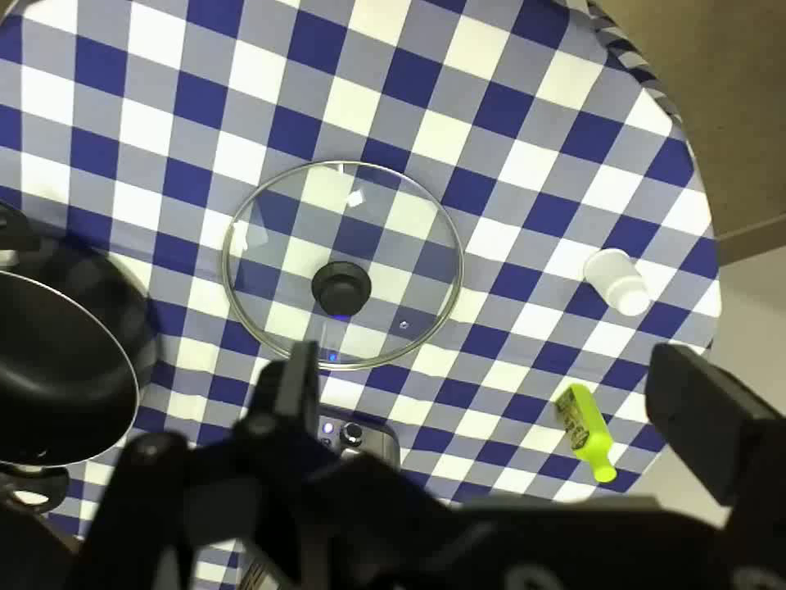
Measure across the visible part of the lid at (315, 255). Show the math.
Physical span ≈ 24.6 cm
Edges: (229, 227), (455, 300)
Span in the image = √((455 − 229)² + (300 − 227)²) = 237 px
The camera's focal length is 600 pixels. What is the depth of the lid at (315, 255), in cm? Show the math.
Depth = focal length × physical span / span in the image = 600 × 24.6 / 237 = 62.3 cm
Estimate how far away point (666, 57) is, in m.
1.17
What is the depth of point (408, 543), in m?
0.08
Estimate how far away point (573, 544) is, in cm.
8.9
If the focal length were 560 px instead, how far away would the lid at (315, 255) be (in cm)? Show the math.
Depth = focal length × physical span / span in the image = 560 × 24.6 / 237 = 58.1 cm
